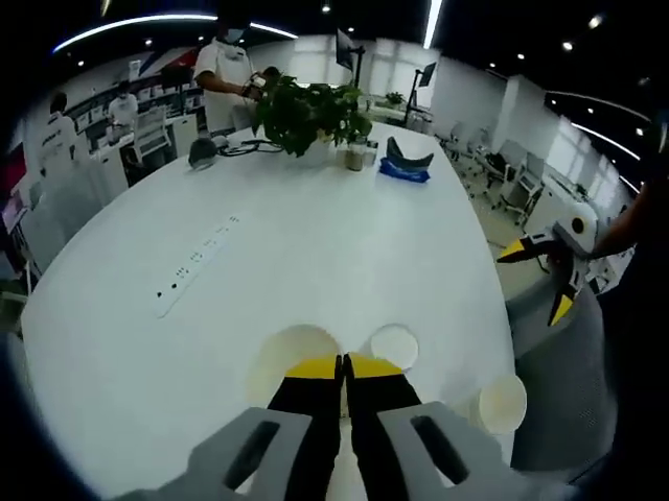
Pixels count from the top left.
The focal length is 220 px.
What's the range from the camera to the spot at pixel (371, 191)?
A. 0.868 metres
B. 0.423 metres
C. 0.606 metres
C
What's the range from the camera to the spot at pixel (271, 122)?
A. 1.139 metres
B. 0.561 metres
B
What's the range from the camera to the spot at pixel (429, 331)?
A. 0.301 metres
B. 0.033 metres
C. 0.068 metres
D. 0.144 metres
A
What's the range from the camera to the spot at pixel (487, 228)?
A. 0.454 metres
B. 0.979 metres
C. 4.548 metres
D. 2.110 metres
D
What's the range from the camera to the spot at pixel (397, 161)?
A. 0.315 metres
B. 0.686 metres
B
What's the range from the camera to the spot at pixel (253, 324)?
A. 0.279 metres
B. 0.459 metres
A
